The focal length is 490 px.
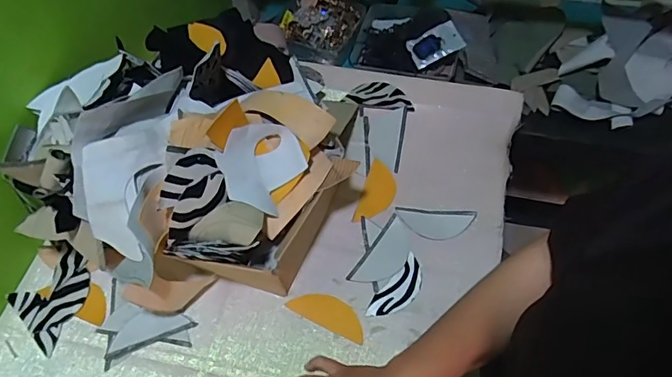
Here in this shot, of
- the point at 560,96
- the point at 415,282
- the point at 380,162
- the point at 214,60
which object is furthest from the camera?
the point at 560,96

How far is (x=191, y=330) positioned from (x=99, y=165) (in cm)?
23.1

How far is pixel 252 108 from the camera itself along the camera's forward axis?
583 millimetres

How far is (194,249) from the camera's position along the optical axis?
0.515 metres

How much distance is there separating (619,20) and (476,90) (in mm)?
323

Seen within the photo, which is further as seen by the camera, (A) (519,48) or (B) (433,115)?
(A) (519,48)

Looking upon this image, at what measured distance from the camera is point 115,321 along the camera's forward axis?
1.973ft

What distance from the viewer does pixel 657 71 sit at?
33.60 inches

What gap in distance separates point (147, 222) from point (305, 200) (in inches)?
6.92

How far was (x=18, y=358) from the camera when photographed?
0.583 m

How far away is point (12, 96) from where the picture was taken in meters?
0.577

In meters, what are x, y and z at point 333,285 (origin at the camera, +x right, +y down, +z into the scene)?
(-0.003, 0.125, 0.624)

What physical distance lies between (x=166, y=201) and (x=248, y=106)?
16.1cm

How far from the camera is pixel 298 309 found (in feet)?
1.986

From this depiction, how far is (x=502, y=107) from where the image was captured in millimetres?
752

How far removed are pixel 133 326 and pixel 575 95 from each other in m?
0.832

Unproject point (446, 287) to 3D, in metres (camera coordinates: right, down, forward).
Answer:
(0.140, 0.126, 0.618)

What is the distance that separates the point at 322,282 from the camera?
62.6 centimetres

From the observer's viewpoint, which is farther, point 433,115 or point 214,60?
point 433,115

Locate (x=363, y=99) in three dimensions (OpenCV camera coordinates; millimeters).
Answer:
(44, -140, 766)

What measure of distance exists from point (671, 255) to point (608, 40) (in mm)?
740

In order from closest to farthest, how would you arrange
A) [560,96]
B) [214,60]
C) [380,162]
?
[214,60], [380,162], [560,96]

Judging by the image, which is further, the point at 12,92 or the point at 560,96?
the point at 560,96
